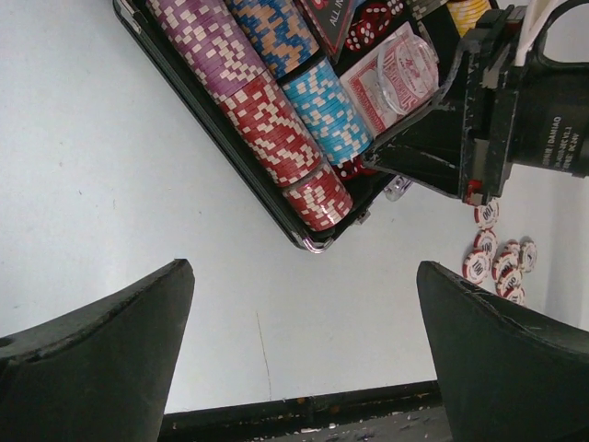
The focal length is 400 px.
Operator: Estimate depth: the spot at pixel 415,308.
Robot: 39.0 cm
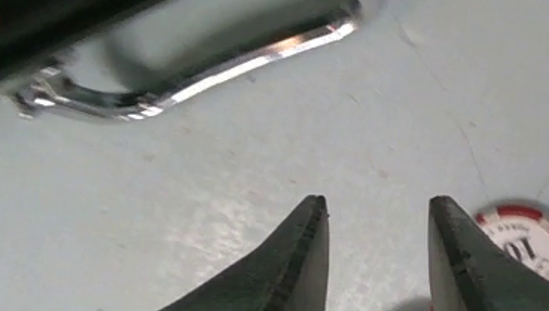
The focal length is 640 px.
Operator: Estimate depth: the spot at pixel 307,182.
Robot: 23.8 cm
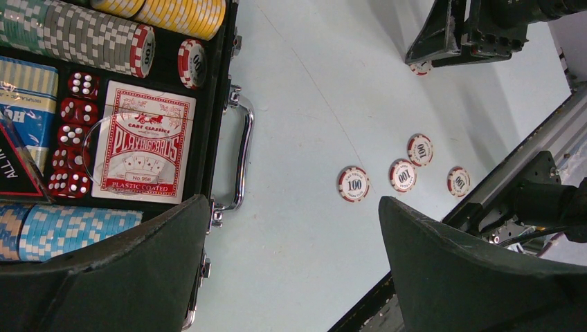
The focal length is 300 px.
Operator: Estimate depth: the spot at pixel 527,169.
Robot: 44.8 cm
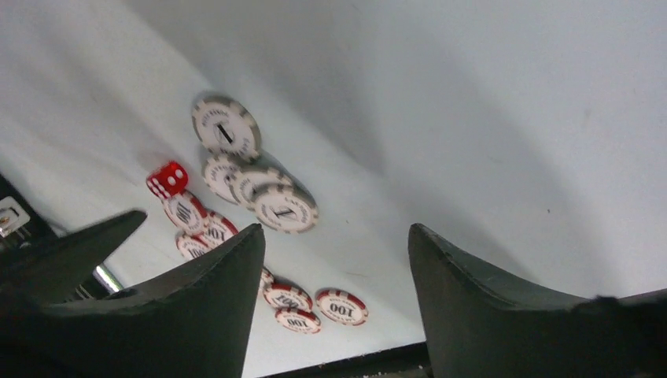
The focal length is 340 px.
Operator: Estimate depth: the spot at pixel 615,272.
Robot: 15.8 cm
